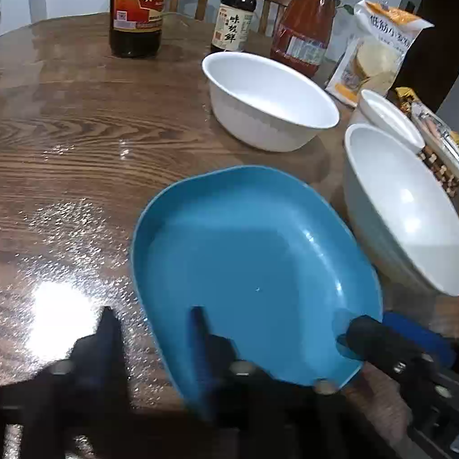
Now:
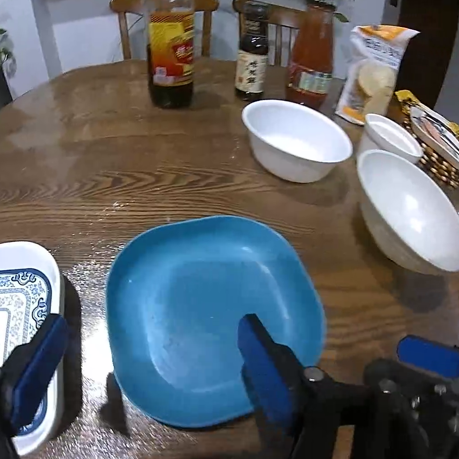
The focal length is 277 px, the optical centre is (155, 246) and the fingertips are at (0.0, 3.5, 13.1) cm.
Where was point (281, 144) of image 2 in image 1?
[246, 98]
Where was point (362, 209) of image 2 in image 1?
[345, 194]
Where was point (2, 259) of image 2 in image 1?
out of view
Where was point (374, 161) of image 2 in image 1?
[366, 138]
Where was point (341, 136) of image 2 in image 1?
[326, 101]
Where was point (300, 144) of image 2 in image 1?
[272, 102]
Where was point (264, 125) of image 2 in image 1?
[229, 77]
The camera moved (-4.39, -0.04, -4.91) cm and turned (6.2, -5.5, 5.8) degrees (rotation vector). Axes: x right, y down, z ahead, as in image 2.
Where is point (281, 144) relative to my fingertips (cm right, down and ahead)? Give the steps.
Match in image 1: (246, 98)
Lens distortion: too large to triangulate
Estimated depth ≈ 28.0 cm
Right of the camera ≈ 14.4 cm
Down from the camera ≈ -11.7 cm
From the fingertips = (right, down, depth) - fingertips = (14.4, -11.7, 28.0) - (0.0, 3.5, 13.1) = (14.4, -15.2, 14.9) cm
Between the fingers? no
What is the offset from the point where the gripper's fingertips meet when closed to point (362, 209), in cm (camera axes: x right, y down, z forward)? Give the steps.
Match in image 1: (345, 194)
Lens distortion: too large to triangulate
Estimated depth ≈ 18.1 cm
Right of the camera ≈ 17.1 cm
Down from the camera ≈ -3.0 cm
From the fingertips = (right, down, depth) - fingertips = (17.1, -3.0, 18.1) - (0.0, 3.5, 13.1) = (17.1, -6.5, 5.0) cm
Between the fingers? no
